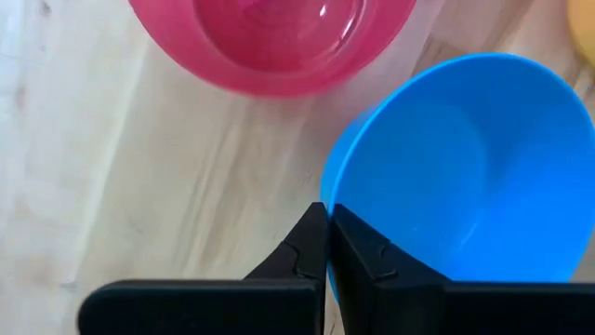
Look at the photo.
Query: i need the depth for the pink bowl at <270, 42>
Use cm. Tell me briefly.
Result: The estimated depth of the pink bowl at <270, 42> from the camera is 16.5 cm.
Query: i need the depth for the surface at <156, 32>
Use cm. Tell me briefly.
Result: The estimated depth of the surface at <156, 32> from the camera is 12.3 cm.
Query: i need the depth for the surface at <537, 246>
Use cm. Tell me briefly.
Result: The estimated depth of the surface at <537, 246> from the camera is 14.3 cm.
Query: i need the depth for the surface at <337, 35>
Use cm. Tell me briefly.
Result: The estimated depth of the surface at <337, 35> from the camera is 16.4 cm.
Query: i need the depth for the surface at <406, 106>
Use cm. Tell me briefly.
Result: The estimated depth of the surface at <406, 106> from the camera is 13.4 cm.
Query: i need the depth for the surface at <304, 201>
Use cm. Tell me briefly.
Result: The estimated depth of the surface at <304, 201> from the camera is 17.7 cm.
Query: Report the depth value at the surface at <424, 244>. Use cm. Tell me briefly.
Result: The estimated depth of the surface at <424, 244> from the camera is 15.9 cm.
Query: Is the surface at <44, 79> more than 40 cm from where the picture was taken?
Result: no
